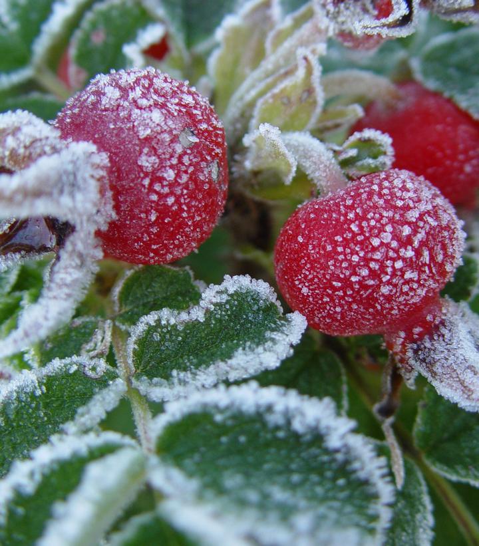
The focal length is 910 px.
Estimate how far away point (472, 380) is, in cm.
10.4
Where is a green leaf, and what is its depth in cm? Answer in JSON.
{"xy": [271, 467], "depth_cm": 9.1}
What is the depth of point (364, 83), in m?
0.131
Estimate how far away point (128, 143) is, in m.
0.100
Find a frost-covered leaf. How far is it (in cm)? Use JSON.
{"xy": [211, 340], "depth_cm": 10.6}
